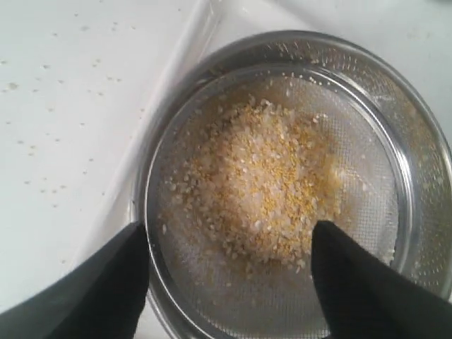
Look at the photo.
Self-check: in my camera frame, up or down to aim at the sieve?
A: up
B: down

A: up

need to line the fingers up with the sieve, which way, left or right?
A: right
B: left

A: right

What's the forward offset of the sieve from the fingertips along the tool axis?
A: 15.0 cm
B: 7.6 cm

A: 15.0 cm

